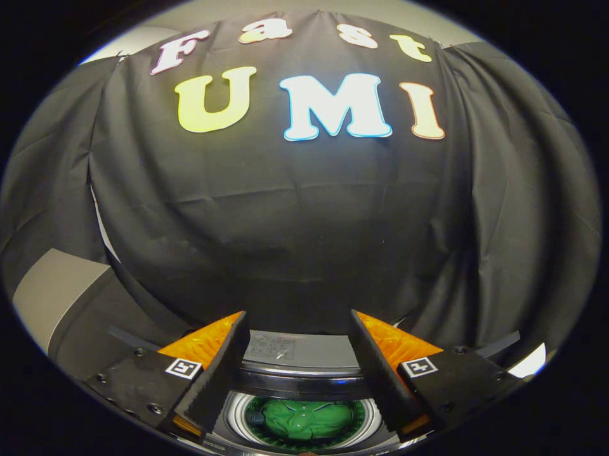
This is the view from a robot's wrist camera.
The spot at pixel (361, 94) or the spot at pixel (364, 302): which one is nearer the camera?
The spot at pixel (361, 94)
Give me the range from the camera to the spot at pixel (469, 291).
0.639 metres
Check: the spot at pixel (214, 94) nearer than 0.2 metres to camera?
No
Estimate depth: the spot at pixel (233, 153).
0.646 metres
